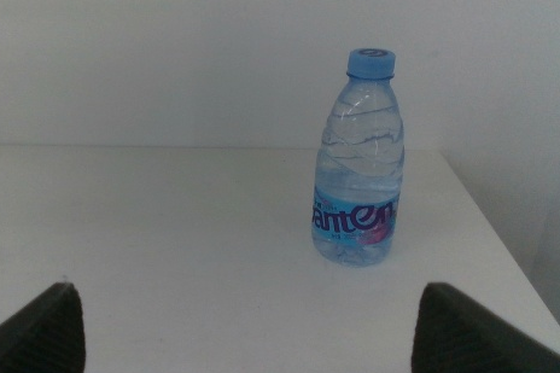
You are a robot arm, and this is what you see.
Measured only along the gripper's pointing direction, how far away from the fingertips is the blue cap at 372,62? About 282 mm.
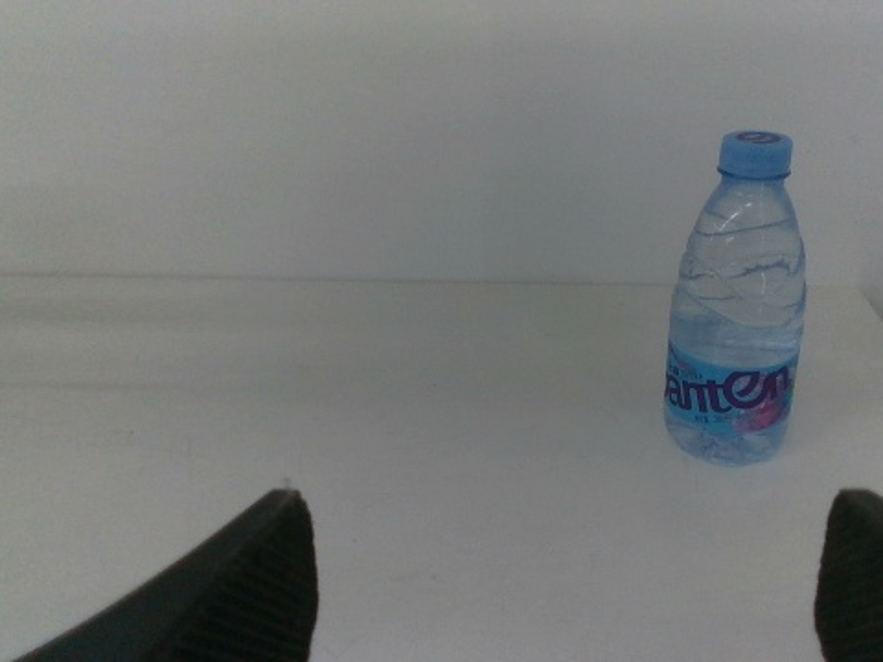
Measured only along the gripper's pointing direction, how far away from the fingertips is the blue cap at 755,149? About 282 mm.
